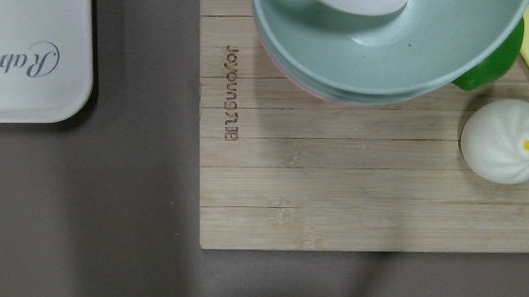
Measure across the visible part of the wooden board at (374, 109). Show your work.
Physical span ≈ 20.7 cm
Opposite edges: (200, 109), (476, 109)
Span in pixels = 476 − 200 = 276 px
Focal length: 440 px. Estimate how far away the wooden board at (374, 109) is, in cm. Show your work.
Depth = focal length × physical span / span in pixels = 440 × 20.7 / 276 = 33.0 cm
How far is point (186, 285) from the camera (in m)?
0.35
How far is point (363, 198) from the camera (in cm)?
33.3
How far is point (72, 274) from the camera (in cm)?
35.2
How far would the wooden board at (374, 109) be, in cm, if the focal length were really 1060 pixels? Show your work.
Depth = focal length × physical span / span in pixels = 1060 × 20.7 / 276 = 79.5 cm
